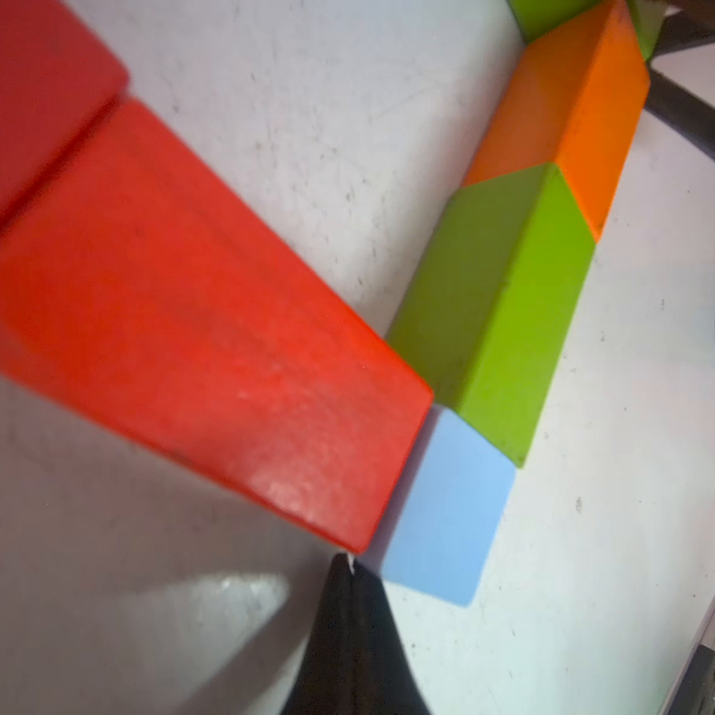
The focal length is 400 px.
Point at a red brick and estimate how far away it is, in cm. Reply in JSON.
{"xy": [176, 346], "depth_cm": 4.8}
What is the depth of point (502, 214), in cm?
9.5
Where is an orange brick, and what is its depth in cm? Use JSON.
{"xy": [572, 112], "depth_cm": 9.8}
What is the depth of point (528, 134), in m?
0.10
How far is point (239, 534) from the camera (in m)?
0.08
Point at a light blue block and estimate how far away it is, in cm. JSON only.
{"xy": [445, 514], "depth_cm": 7.7}
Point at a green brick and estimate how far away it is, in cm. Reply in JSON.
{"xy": [498, 310], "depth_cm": 8.4}
